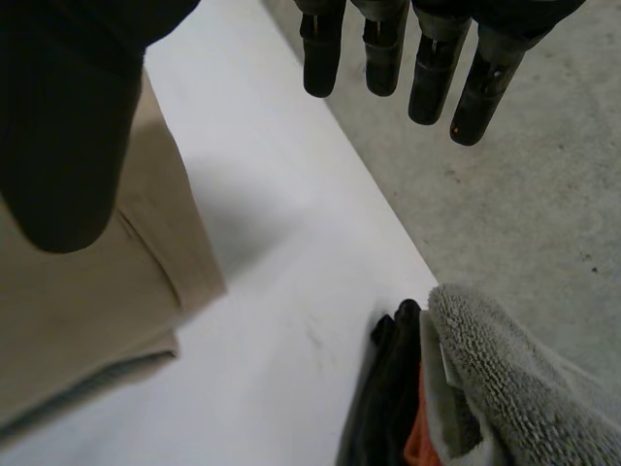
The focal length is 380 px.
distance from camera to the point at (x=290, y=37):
60 centimetres
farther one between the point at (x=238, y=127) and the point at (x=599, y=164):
the point at (x=599, y=164)
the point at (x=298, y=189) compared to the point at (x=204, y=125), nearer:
the point at (x=204, y=125)
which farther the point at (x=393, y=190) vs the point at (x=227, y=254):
the point at (x=393, y=190)
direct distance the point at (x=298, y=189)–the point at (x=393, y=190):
28 centimetres
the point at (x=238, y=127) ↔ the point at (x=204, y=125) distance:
5 centimetres
